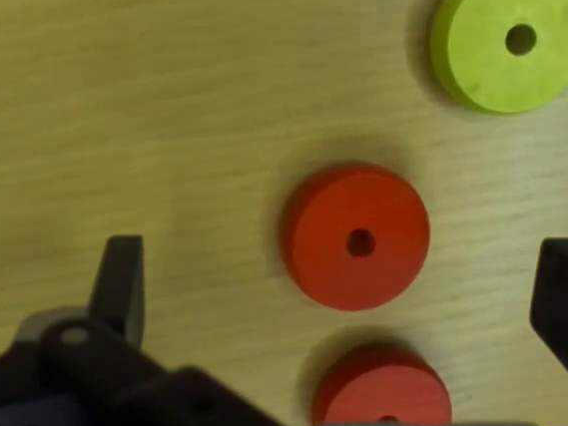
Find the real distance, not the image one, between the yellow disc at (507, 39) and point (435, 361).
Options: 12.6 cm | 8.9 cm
8.9 cm
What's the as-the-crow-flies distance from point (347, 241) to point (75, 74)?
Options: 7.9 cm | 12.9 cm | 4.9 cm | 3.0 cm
7.9 cm
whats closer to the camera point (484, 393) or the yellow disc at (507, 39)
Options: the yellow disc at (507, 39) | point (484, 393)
the yellow disc at (507, 39)
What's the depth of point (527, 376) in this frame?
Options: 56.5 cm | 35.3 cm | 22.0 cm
22.0 cm
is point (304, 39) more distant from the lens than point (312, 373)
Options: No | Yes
No
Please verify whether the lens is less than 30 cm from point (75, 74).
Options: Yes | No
Yes
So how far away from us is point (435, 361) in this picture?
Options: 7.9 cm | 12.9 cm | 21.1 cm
21.1 cm
